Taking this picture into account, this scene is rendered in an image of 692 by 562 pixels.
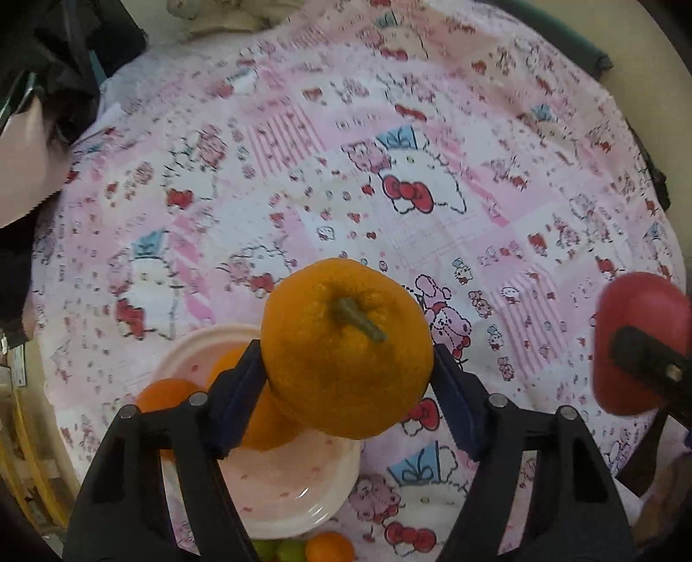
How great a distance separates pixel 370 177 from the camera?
0.892ft

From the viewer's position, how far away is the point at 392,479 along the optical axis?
0.18 m

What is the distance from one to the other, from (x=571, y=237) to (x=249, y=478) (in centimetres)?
45.5

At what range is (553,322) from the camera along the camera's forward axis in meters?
0.22

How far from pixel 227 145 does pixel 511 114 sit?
46.1cm

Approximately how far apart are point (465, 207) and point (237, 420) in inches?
10.90

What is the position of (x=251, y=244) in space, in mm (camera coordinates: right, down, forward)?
(-96, -33, 253)

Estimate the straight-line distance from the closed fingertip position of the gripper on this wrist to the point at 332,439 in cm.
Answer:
12.1

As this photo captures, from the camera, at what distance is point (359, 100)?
0.32 metres

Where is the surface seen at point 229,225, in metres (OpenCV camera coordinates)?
(-0.126, -0.055, 0.260)

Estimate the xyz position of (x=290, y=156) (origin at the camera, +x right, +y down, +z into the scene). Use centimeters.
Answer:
(-6.8, -14.2, 28.8)

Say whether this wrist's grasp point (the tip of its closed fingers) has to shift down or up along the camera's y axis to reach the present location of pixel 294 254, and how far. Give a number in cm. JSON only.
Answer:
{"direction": "up", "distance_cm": 5.6}

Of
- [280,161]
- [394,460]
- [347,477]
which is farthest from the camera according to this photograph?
[280,161]

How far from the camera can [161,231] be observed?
0.26 m

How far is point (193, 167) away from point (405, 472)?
41.5 cm

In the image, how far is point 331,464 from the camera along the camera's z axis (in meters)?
0.18

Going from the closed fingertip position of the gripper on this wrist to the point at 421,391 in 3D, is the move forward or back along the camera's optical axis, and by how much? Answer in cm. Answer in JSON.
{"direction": "back", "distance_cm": 3.4}

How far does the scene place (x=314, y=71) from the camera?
34.3cm

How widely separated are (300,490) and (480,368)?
0.20 m

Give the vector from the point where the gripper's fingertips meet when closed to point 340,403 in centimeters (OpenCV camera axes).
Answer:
(-0.2, 1.0, -4.3)

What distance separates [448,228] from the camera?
25.2 cm

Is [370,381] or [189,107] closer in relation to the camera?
[370,381]

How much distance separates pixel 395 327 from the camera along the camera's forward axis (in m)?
0.09

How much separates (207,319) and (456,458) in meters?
0.27

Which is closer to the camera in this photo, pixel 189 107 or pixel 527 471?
pixel 527 471

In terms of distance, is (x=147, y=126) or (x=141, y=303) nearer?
(x=141, y=303)

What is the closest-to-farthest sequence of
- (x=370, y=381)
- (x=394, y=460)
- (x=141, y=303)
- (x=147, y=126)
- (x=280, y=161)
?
(x=370, y=381) → (x=394, y=460) → (x=141, y=303) → (x=280, y=161) → (x=147, y=126)
